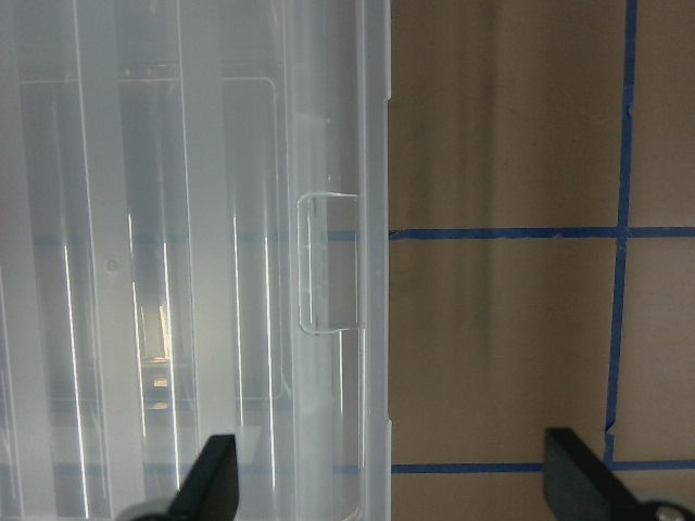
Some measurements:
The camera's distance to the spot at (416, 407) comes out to 510 mm.
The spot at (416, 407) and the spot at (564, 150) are 288 mm apart.
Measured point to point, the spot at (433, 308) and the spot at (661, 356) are 234 mm apart.
